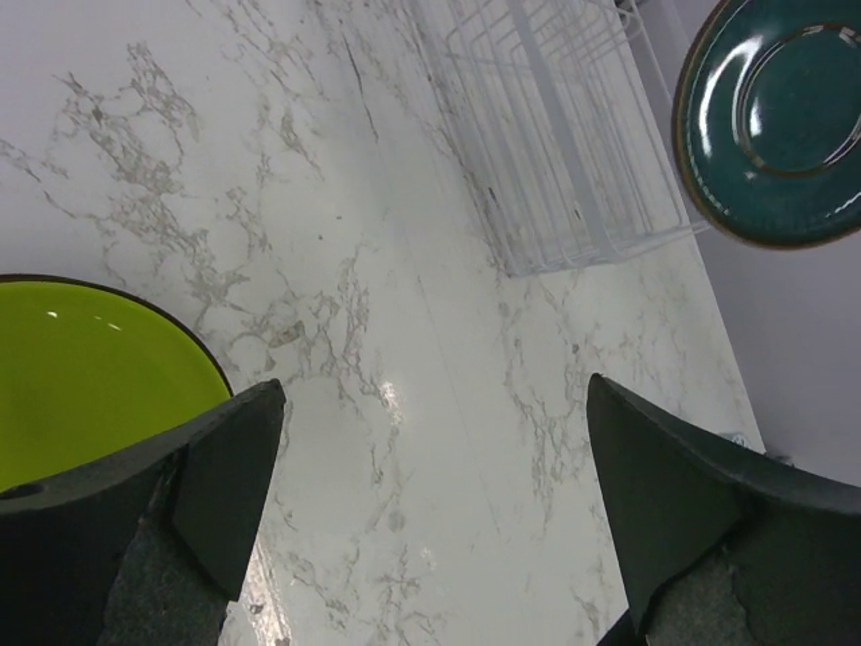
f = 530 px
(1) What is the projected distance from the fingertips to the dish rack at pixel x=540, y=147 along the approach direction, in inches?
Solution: 15.8in
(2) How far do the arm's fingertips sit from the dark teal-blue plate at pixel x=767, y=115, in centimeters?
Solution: 22.3cm
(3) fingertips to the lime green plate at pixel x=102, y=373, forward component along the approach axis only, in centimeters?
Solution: 5.4cm
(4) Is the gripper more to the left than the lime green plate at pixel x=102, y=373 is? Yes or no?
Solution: No
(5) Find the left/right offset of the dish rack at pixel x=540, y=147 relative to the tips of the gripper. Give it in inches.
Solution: 4.2in to the right
